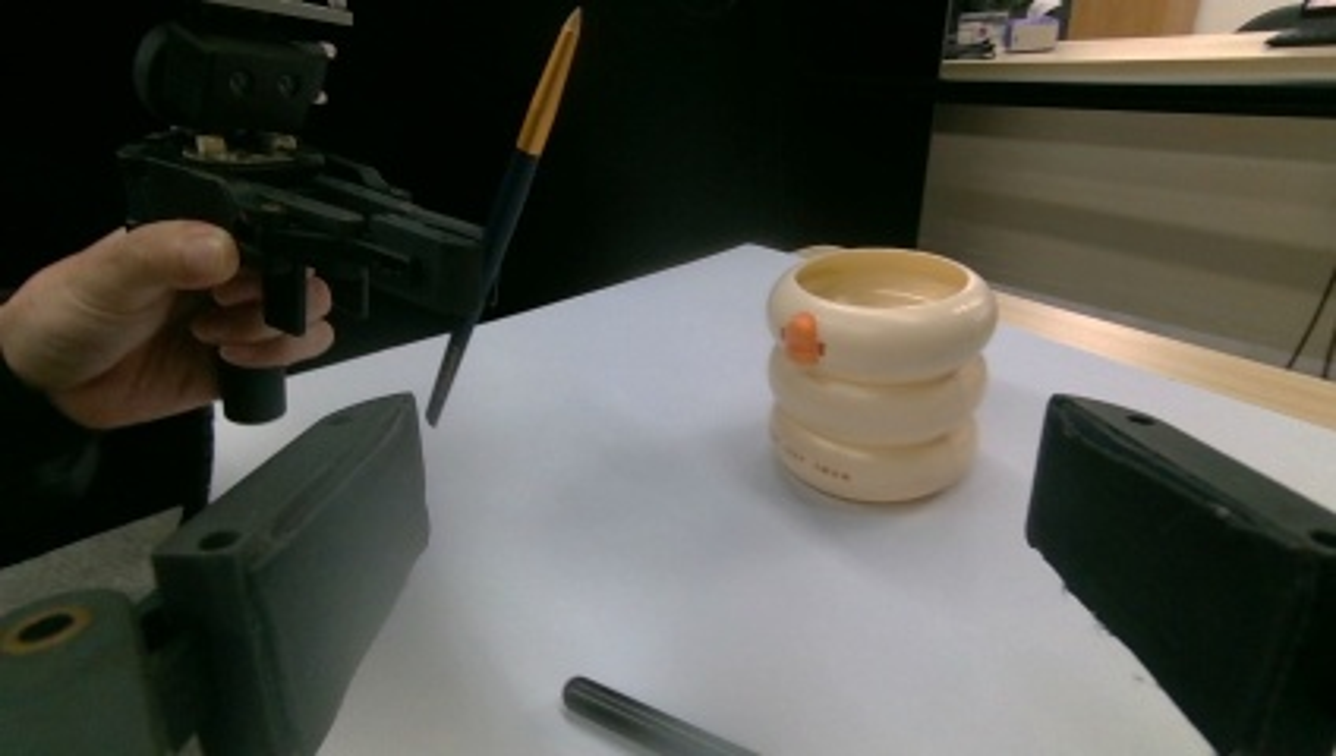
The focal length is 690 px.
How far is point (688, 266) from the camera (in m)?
0.663
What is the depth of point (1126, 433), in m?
0.077
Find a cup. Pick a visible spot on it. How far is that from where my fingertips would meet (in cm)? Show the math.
Where the fingertips would meet: at (721, 416), depth ≈ 11.2 cm
Cup: at (886, 313), depth ≈ 28.2 cm
Forward = object depth − fingertip depth = 28.2 − 11.2 = 17.0 cm
Right of the fingertips ≈ 8.2 cm
Down from the fingertips ≈ -3.2 cm
Straight-line distance = √(forward² + right² + down²) = √(17.0² + 8.2² + (-3.2)²) = 19.1 cm
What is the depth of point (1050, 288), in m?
1.525
